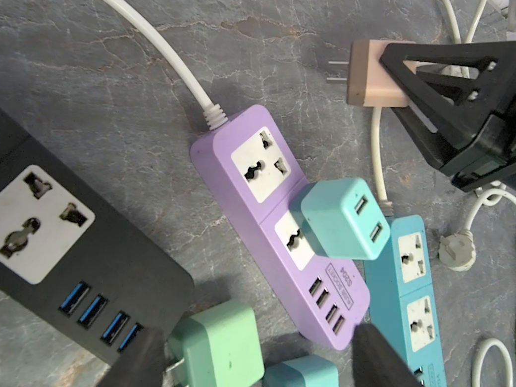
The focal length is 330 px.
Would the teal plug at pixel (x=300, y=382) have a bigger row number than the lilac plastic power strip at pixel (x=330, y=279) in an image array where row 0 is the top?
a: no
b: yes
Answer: b
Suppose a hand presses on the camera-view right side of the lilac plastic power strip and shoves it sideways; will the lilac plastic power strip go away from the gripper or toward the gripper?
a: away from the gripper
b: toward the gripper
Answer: b
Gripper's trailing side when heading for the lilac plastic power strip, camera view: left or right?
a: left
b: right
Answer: a
